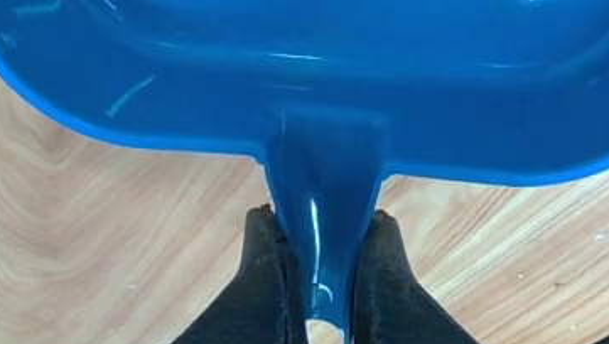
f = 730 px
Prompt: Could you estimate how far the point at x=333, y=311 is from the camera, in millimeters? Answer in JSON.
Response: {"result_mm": 96}

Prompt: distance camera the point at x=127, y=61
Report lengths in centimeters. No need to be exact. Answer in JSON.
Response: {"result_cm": 13}

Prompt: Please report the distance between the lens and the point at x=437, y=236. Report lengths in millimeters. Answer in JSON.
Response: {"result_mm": 196}

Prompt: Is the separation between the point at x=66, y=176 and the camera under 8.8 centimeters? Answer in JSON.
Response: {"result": false}

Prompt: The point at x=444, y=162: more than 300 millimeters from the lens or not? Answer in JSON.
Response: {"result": false}

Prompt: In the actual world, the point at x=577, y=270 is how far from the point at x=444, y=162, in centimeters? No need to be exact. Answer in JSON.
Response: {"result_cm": 10}

